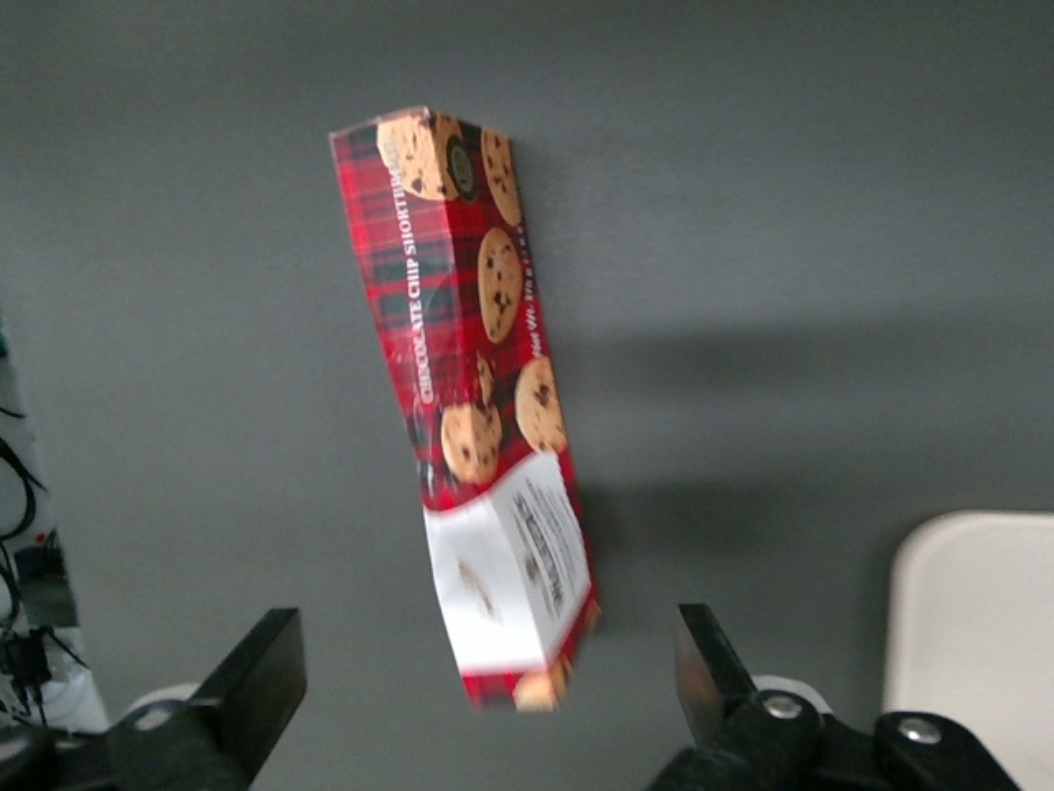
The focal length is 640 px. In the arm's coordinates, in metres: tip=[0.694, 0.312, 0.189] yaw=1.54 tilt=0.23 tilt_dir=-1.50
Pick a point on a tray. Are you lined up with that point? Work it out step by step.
Tray: at (980, 643)
Spot straight below the gripper: (586, 437)
Error right in the picture: about 0.199 m
Error up in the picture: about -0.095 m
Picture right, in the arm's axes = (cos(yaw), sin(yaw)) = (cos(1.54), sin(1.54)) = (0.031, 1.000)
Picture up, in the arm's axes = (-sin(yaw), cos(yaw)) = (-1.000, 0.031)
Move = error right * picture right + error up * picture up = 0.199 * (0.031, 1.000) + (-0.095) * (-1.000, 0.031) = (0.101, 0.196) m
Goal = tip + move = (0.694, 0.312) + (0.101, 0.196) = (0.795, 0.508) m
Length of the move = sqrt(0.101^2 + 0.196^2) = 0.220 m
Lined up (within 0.02 m)? 0.220 >= 0.02, so no
